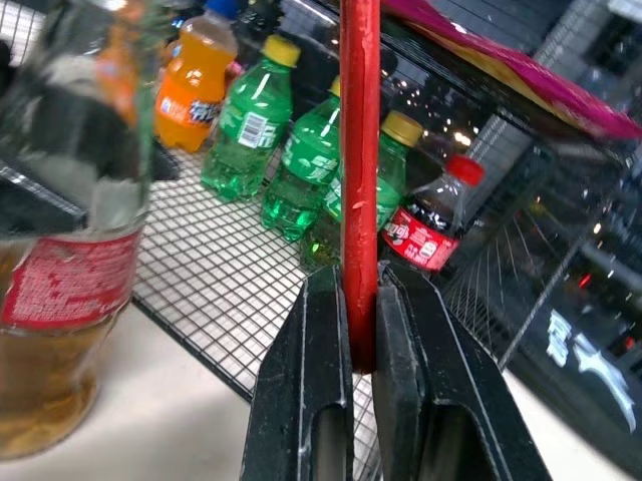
viewer distance to the opener at (359, 179) (mm)	77
the surface at (193, 263) behind the bottle at (60, 250) (depth) (mm)	184
estimated depth of the surface at (589, 110) (mm)	178
farther item, the surface at (127, 148) vs the surface at (300, 263)	surface at (300, 263)
the surface at (90, 211) camera range (mm)	113
camera range to the surface at (402, 260) (mm)	329
estimated depth of the surface at (313, 276) (mm)	87
